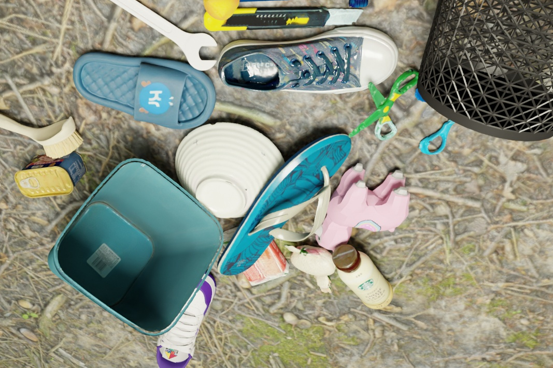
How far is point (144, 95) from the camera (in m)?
0.65
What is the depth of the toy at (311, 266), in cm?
79.4
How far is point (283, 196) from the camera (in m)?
0.68
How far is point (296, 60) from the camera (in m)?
0.57
